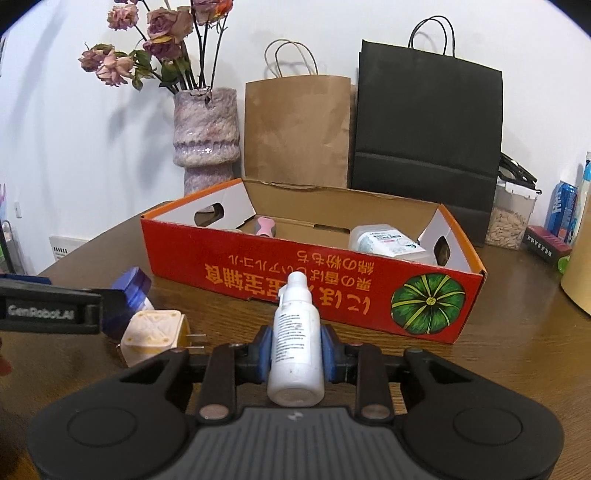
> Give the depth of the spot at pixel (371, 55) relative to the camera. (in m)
0.319
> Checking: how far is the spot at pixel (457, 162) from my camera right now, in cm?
35.7
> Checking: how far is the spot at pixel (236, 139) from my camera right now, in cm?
46.8
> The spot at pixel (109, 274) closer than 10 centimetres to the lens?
No
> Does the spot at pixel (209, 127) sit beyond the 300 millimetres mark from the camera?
Yes
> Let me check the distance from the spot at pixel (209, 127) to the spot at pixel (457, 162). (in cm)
41.3
